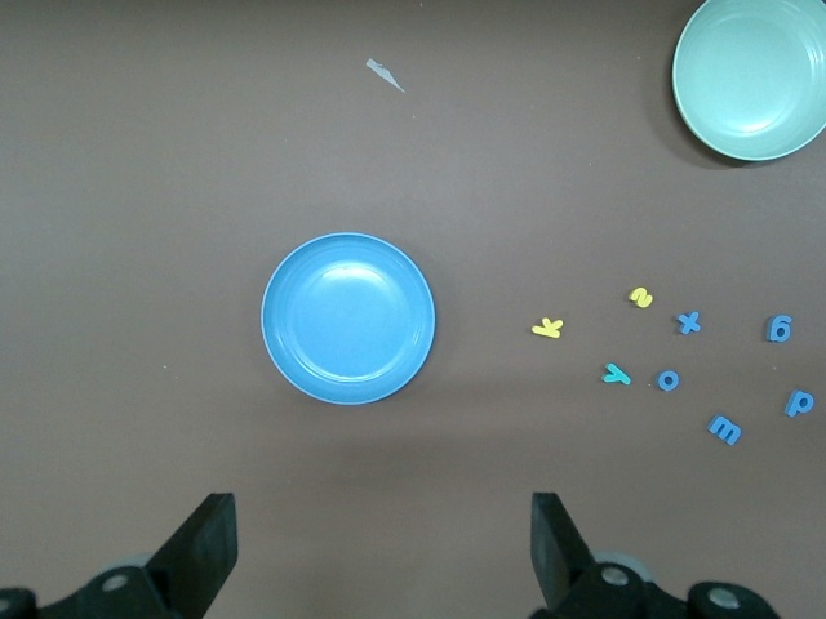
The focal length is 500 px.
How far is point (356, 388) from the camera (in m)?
0.583
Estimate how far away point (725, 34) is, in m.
0.573
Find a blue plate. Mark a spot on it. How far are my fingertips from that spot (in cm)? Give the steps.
Where the fingertips would meet: pixel (385, 503), depth ≈ 16.4 cm
Blue plate: pixel (349, 312), depth ≈ 58.5 cm
Ahead = object depth − fingertip depth = 58.5 − 16.4 = 42.1 cm
Right of the fingertips ≈ -6.9 cm
Down from the fingertips ≈ -6.5 cm
Straight-line distance = √(ahead² + right² + down²) = √(42.1² + (-6.9)² + (-6.5)²) = 43.2 cm
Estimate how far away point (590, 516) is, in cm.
62.0
